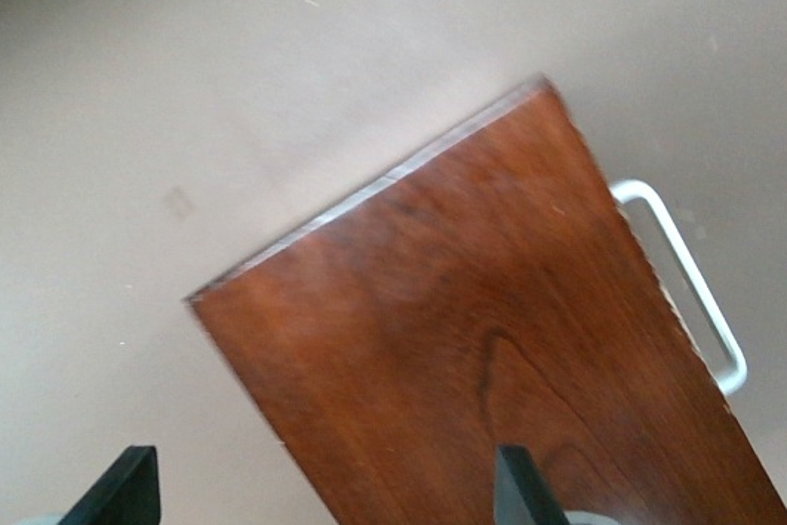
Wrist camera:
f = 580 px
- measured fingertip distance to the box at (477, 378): 8 inches
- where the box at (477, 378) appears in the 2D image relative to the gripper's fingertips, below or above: above
